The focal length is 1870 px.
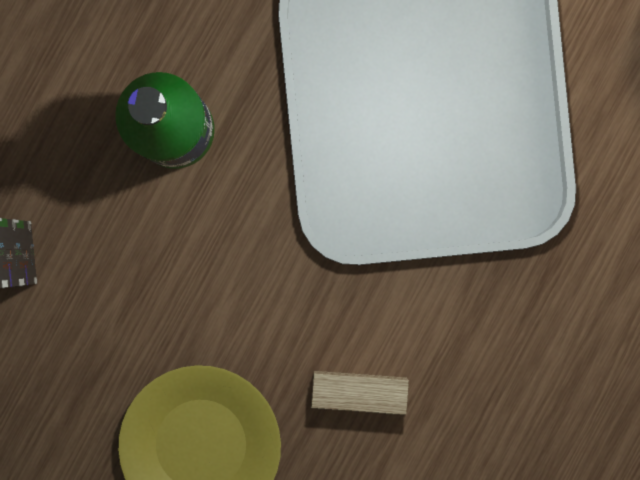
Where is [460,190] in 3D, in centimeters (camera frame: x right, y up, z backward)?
(13.6, 4.8, -181.3)

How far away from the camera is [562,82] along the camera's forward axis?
1782 millimetres

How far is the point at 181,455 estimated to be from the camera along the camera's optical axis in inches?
71.29

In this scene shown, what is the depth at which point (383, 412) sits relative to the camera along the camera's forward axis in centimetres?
177.2

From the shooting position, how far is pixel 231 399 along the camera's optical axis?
5.926 feet

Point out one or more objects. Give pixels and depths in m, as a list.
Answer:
- bottle (164, 120): 1.552 m

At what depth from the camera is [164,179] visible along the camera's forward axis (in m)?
1.82

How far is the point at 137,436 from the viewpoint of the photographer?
180.2 centimetres

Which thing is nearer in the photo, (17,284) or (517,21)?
(17,284)

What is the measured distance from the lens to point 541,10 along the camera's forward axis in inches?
71.44

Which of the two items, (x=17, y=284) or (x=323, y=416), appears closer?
(x=17, y=284)

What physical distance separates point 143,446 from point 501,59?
0.51m

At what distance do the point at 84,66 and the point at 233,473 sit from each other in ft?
1.38

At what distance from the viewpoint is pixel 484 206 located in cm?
181.3

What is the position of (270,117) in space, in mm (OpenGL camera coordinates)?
(-48, 119, -1817)

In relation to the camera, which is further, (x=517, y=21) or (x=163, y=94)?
(x=517, y=21)

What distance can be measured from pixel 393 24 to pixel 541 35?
0.472 ft

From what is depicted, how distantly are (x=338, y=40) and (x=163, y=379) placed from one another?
36.8 centimetres
